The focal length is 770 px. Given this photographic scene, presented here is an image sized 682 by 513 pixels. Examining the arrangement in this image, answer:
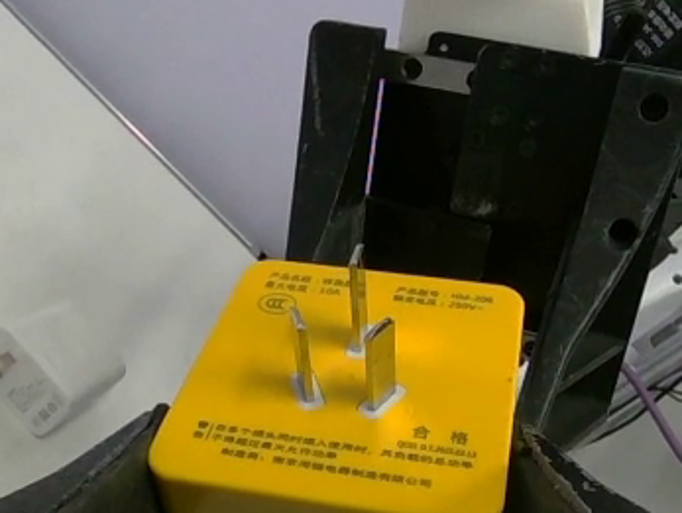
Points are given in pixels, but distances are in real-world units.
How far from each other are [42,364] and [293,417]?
28.8 centimetres

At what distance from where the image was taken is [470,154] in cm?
22.6

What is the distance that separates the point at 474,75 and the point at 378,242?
0.06 metres

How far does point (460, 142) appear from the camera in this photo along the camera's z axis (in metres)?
0.23

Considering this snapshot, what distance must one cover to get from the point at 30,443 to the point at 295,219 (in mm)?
241

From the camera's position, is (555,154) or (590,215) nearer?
(590,215)

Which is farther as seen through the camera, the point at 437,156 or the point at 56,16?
the point at 56,16

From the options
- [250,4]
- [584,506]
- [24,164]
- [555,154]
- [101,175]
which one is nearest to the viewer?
[584,506]

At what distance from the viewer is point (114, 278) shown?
0.54 m

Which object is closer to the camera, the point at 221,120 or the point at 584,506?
the point at 584,506

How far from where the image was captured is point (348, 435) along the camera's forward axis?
4.86 inches

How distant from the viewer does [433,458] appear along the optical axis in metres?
0.12

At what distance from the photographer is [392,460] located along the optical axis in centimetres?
11.9

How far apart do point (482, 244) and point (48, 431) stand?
268 millimetres

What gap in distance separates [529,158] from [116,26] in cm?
62.8

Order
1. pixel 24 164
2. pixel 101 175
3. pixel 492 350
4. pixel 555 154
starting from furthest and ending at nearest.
1. pixel 101 175
2. pixel 24 164
3. pixel 555 154
4. pixel 492 350

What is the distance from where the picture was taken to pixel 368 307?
0.15 m

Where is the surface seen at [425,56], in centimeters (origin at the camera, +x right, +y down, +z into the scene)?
(2.5, -5.9, 23.5)

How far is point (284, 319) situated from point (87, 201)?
1.524 ft

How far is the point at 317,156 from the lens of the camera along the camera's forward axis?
21.8 centimetres

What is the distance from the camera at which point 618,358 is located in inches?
8.72

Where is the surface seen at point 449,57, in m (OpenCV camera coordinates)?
(0.032, -0.058, 0.234)

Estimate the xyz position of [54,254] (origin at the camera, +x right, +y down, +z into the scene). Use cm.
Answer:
(-18.3, 0.0, 50.1)
